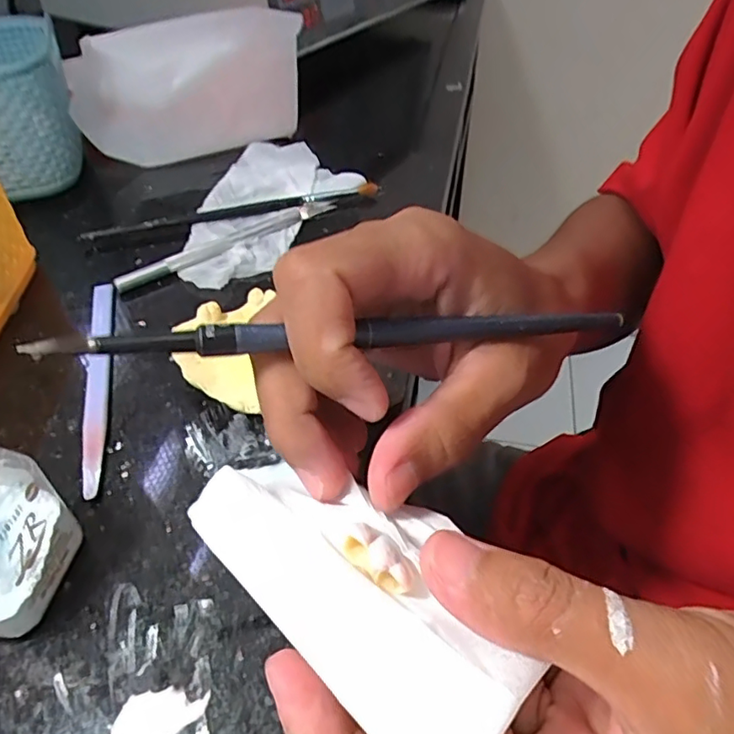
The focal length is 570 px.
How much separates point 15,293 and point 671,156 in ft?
1.158

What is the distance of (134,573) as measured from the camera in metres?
0.197

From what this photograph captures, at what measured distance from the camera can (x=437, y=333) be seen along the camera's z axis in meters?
0.168

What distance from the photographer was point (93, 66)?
0.424 meters

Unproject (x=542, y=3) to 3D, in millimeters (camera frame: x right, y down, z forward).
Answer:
(258, -533, 839)

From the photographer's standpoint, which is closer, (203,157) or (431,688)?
(431,688)

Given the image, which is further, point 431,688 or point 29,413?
point 29,413

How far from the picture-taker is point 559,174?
0.995m

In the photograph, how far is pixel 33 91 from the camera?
0.330m

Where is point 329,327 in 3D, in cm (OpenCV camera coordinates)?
(-0.9, -1.0, 14.1)

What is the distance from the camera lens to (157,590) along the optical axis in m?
0.194

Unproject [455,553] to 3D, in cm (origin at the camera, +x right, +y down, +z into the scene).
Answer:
(2.1, 4.3, 13.3)

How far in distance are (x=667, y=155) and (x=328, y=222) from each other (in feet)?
0.651

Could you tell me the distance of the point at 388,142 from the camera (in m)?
0.771

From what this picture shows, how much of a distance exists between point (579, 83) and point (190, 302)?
86.2cm

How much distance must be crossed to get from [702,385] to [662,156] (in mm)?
135

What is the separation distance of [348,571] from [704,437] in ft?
0.663

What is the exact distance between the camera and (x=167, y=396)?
25.6 centimetres

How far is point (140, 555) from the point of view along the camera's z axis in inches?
7.95

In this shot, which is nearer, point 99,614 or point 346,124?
point 99,614

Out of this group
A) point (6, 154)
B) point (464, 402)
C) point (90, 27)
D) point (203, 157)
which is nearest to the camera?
point (464, 402)

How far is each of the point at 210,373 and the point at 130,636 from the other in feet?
0.364

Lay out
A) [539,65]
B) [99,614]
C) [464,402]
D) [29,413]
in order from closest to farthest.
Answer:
1. [464,402]
2. [99,614]
3. [29,413]
4. [539,65]
